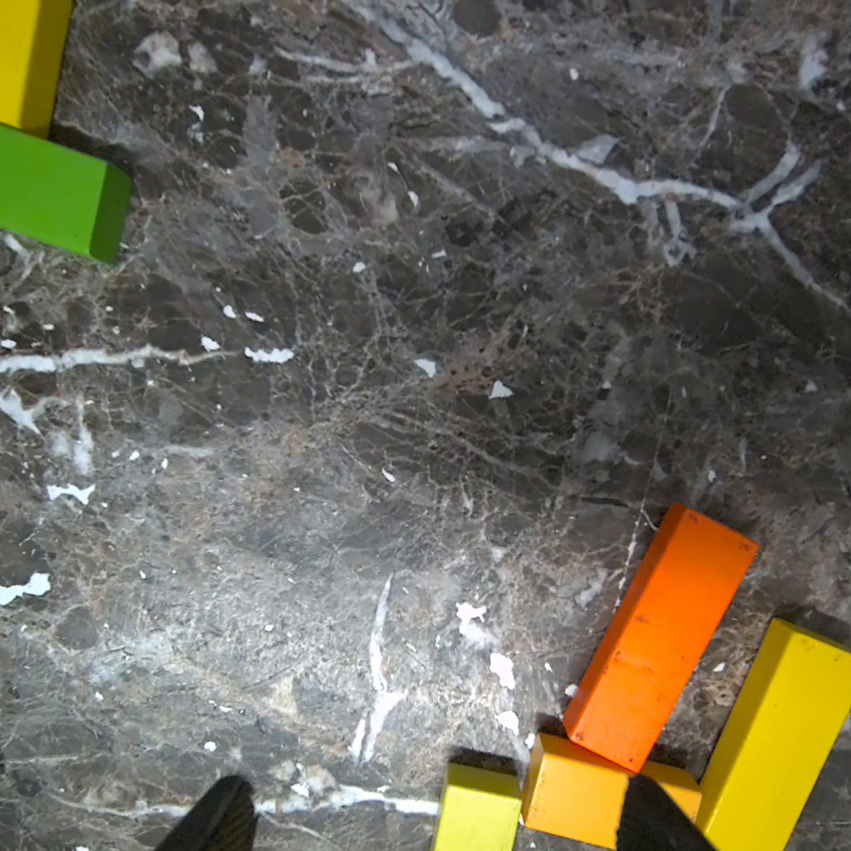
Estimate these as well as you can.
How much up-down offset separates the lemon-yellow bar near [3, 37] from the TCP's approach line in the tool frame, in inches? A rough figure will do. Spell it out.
five inches up
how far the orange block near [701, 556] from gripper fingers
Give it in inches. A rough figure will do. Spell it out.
five inches
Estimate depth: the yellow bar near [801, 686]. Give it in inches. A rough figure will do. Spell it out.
eight inches
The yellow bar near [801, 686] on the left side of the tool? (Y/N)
N
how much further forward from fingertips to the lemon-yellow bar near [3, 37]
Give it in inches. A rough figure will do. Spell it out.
six inches
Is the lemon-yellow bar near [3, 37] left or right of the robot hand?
left
